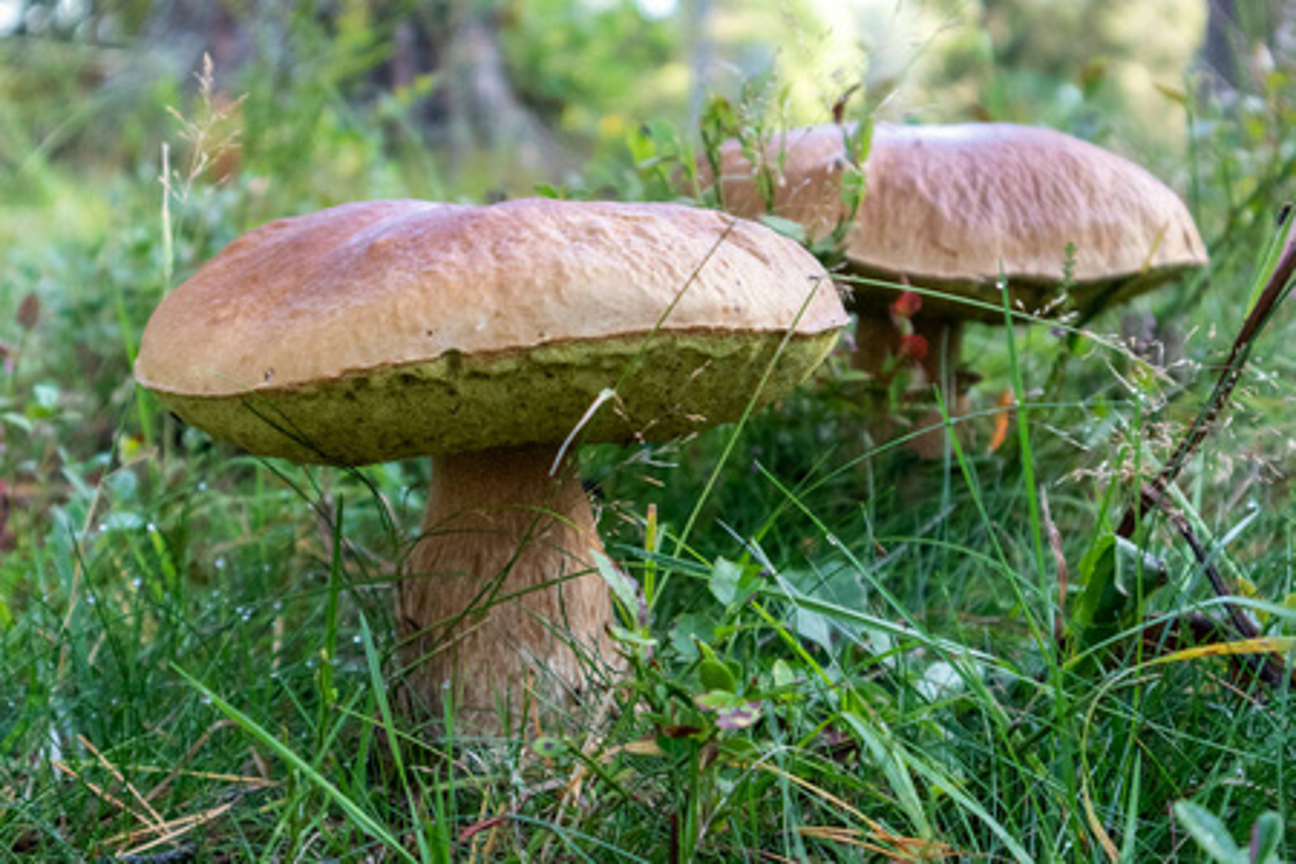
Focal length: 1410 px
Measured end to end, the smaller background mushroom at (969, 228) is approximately 5.9 in.
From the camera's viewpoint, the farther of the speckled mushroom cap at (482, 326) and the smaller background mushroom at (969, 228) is the smaller background mushroom.
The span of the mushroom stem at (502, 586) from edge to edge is 2.0 in.
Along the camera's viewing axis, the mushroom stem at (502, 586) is 14.3 in out.
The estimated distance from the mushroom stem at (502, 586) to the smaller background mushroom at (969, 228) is 7.1 in.
